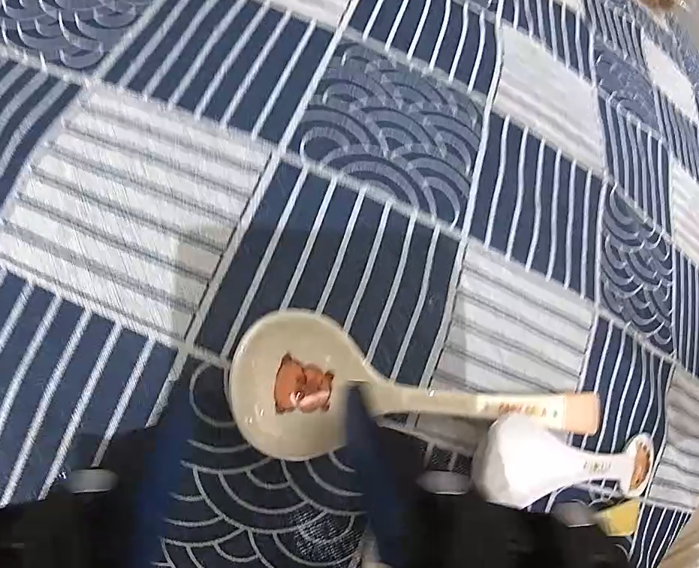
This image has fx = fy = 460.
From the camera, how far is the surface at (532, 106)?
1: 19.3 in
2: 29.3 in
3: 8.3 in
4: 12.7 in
3

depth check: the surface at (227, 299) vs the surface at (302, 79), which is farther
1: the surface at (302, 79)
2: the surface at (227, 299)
1

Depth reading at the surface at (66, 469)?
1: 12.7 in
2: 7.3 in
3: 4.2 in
3

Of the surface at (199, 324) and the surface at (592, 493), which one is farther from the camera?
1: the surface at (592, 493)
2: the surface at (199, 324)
1

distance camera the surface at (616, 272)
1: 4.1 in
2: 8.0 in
2

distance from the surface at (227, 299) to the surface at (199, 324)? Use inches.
0.5 in

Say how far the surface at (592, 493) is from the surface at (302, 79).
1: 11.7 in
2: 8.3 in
2

